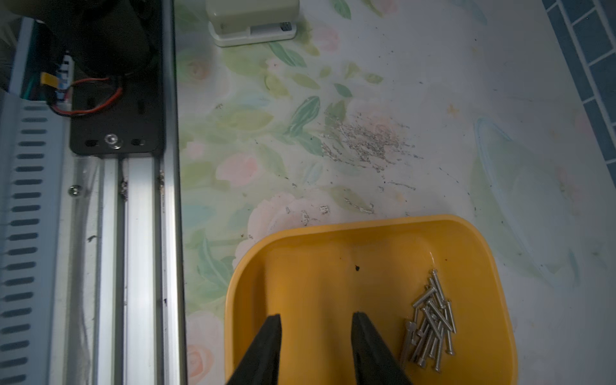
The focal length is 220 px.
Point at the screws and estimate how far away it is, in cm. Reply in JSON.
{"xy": [429, 326], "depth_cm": 24.7}
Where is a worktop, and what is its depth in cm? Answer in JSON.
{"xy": [432, 82], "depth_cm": 33.9}
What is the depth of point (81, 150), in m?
0.20
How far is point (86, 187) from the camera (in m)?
0.20
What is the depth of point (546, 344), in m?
0.29
